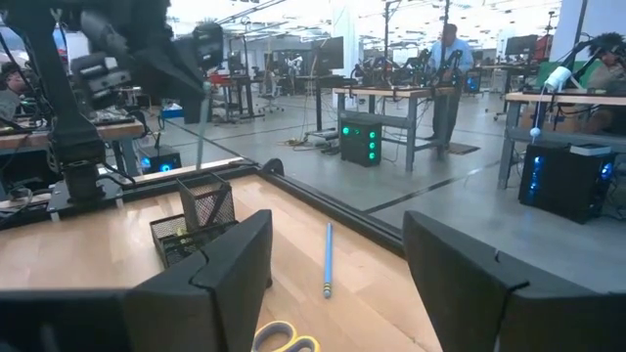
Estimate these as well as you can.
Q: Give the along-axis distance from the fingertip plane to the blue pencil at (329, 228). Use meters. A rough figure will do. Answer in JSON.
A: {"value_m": 0.36}
